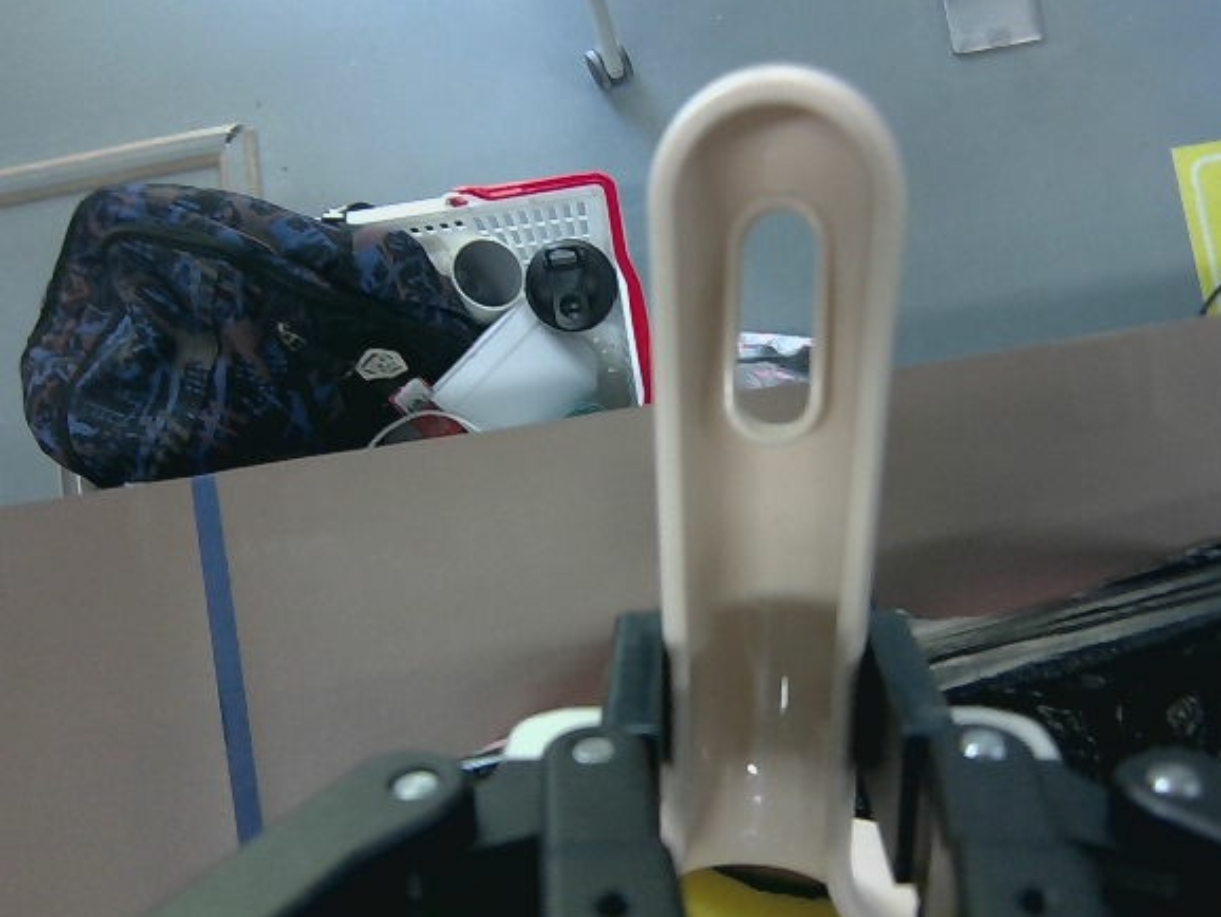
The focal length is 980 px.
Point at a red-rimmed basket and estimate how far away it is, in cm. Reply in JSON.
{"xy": [529, 288], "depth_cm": 104.1}
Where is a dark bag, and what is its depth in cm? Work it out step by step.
Pixel: (233, 349)
Opposite edges: (25, 348), (452, 290)
Size in pixels = √((452 - 25)² + (348 - 290)²) = 431 px
True size ≈ 42.9 cm
Depth = focal length · true size / size in pixels = 980 · 42.9 / 431 = 97.5 cm
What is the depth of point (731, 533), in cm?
14.6
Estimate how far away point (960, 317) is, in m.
1.226
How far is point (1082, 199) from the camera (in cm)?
124.1
